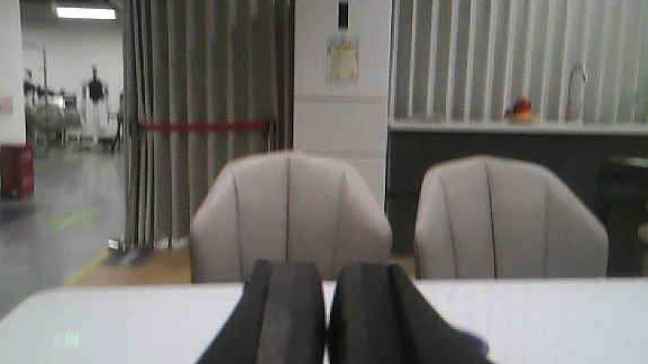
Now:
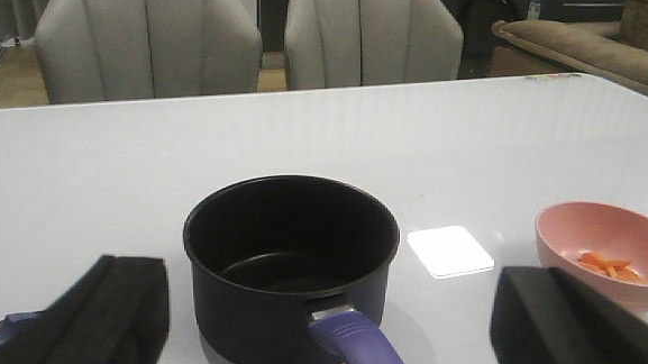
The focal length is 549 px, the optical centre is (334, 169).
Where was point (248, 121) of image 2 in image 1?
hidden
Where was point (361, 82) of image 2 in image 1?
[494, 278]
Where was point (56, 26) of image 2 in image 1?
[210, 217]
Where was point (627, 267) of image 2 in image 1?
out of view
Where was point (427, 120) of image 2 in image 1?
[579, 317]
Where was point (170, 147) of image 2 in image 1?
hidden
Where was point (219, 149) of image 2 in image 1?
hidden
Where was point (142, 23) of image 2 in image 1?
[282, 216]
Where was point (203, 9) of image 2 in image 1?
[339, 204]
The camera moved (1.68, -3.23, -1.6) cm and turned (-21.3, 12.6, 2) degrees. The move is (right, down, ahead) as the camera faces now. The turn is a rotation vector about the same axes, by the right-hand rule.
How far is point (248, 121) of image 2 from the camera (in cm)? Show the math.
Match in image 1: hidden, so can't triangulate
Estimated depth ≈ 83.1 cm
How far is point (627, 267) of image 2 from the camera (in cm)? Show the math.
Match in image 1: out of view, so can't triangulate
Estimated depth ≈ 52.4 cm
